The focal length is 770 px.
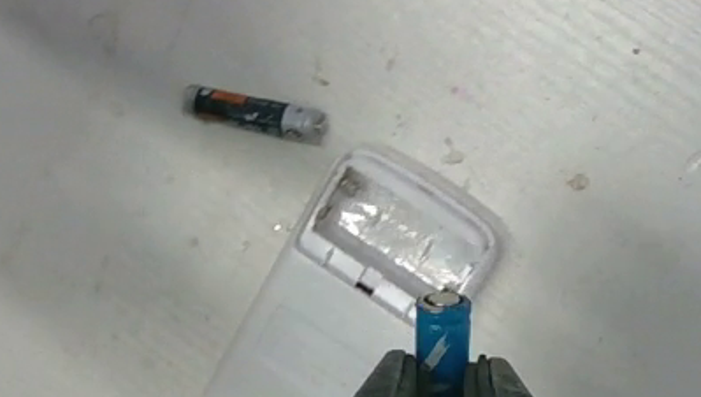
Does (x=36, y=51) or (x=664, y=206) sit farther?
(x=36, y=51)

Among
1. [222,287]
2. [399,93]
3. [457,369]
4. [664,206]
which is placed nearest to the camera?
[457,369]

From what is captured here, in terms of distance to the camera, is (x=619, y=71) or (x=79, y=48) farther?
(x=79, y=48)

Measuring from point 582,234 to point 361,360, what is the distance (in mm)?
74

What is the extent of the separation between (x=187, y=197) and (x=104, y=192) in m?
0.029

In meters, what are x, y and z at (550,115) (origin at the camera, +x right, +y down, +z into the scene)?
(0.057, -0.024, 0.215)

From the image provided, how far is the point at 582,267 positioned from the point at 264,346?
0.319 ft

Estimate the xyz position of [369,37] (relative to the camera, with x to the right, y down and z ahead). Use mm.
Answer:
(6, -47, 230)

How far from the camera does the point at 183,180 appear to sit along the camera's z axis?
0.829 feet

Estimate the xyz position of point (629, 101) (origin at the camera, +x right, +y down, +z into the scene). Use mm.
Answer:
(78, -27, 207)

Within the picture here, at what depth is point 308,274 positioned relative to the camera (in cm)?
22.4

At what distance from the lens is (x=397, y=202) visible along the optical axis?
0.224 m

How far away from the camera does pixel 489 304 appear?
0.735 ft

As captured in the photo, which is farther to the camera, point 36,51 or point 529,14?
point 36,51

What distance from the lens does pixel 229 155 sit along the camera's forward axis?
24.7 centimetres

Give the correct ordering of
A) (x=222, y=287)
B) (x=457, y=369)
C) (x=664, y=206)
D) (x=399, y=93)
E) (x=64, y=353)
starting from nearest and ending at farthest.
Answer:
(x=457, y=369) → (x=664, y=206) → (x=399, y=93) → (x=222, y=287) → (x=64, y=353)

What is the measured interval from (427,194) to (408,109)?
0.084 ft

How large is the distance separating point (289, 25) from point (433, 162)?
0.194 feet

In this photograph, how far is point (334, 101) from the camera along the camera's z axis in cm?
23.5

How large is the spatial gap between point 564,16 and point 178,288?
14.7 centimetres

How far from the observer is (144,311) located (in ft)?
0.856

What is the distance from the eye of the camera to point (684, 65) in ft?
0.663

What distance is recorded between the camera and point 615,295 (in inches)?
8.34
